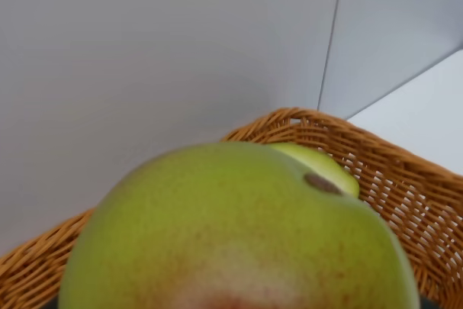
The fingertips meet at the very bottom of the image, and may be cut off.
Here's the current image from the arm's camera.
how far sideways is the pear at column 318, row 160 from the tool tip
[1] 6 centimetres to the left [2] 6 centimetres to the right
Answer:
[2]
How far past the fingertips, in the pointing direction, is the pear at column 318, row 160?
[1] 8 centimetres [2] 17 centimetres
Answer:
[2]
